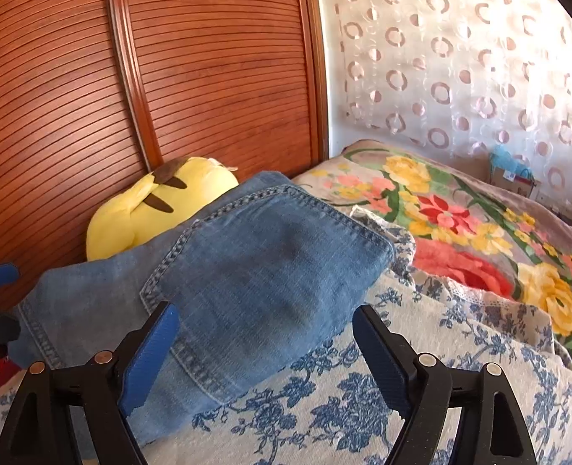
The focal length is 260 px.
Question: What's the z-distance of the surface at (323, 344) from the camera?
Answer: about 179 mm

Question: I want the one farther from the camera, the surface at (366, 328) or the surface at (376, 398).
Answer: the surface at (376, 398)

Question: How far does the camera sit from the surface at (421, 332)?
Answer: about 174 mm

